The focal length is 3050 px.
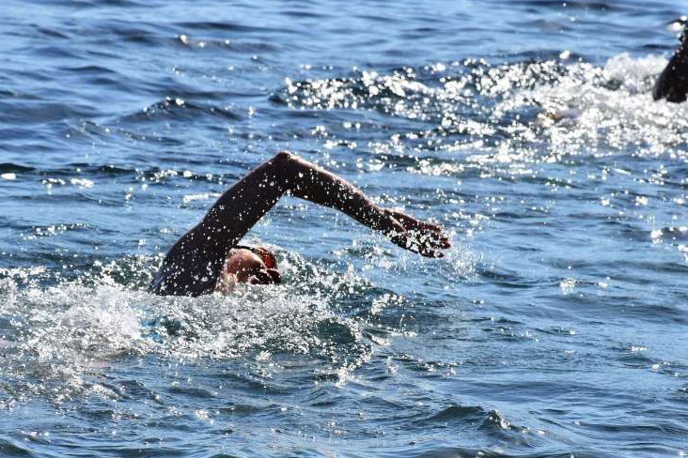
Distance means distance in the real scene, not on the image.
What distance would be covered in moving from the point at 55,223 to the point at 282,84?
26.5ft

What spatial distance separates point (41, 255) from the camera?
1762 centimetres

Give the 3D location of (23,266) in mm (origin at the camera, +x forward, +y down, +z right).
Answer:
(17226, 210, -1815)

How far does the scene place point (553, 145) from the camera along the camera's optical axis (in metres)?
23.5

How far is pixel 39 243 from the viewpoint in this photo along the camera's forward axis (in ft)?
59.2

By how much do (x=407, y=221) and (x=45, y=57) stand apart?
13.6m

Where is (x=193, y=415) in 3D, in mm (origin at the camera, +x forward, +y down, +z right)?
(12887, 789, -638)

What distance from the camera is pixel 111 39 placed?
97.8 ft

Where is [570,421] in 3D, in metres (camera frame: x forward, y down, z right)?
(13.10, 0.83, 0.97)

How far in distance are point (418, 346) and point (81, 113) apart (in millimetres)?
9840

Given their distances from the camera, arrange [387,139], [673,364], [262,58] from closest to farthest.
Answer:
[673,364], [387,139], [262,58]

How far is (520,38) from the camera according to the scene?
31163mm

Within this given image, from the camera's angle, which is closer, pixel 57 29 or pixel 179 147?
pixel 179 147

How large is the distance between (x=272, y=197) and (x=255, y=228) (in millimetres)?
4356

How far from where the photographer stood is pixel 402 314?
16.3 meters

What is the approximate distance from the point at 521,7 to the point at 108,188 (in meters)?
14.5

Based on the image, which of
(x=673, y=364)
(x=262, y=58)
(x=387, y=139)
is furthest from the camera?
(x=262, y=58)

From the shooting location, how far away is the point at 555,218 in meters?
20.1

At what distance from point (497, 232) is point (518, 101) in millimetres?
6827

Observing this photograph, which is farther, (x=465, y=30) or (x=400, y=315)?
(x=465, y=30)

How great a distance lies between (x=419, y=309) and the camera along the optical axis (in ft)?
54.0

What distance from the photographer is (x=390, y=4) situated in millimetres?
34555

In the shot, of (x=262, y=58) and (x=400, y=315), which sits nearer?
(x=400, y=315)
